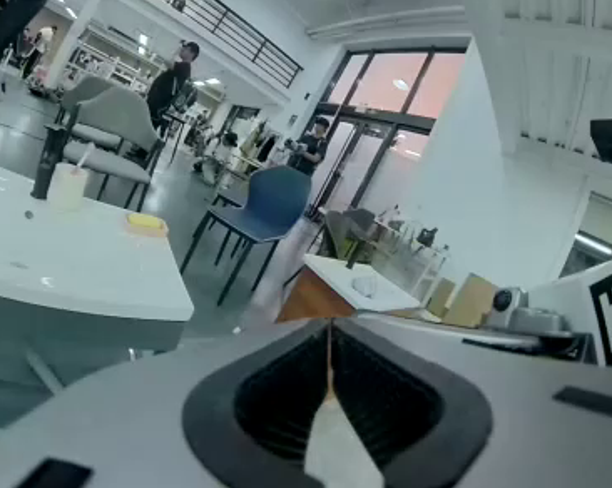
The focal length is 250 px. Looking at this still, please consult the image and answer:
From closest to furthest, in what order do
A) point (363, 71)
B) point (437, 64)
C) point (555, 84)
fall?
1. point (555, 84)
2. point (437, 64)
3. point (363, 71)

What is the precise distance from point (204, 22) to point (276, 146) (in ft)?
10.88

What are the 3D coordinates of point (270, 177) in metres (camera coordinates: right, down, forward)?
(-0.235, -0.417, 1.570)

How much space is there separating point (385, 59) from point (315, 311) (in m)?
5.66

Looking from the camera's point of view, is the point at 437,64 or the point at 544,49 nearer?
the point at 544,49

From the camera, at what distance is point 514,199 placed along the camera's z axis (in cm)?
245.1

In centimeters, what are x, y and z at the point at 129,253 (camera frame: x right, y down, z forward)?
(-40.5, 3.4, 53.3)

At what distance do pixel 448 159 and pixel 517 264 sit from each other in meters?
1.68

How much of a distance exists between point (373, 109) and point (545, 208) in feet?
11.70

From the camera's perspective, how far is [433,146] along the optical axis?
322.8cm

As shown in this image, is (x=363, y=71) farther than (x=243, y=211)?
Yes

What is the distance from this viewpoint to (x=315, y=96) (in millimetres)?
5291

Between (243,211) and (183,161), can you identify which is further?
(183,161)

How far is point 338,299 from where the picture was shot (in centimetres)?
109.3

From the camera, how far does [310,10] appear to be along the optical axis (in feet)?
15.35

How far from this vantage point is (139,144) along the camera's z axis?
1.25m

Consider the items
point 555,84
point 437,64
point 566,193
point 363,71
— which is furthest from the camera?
point 363,71

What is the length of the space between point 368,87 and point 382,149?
171.1 centimetres

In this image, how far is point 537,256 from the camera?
2233mm

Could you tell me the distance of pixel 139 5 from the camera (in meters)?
3.07

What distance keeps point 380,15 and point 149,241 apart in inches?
232.85

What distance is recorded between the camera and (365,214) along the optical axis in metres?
2.81

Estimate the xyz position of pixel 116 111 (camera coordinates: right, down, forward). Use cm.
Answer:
(-107.7, -68.0, 110.8)
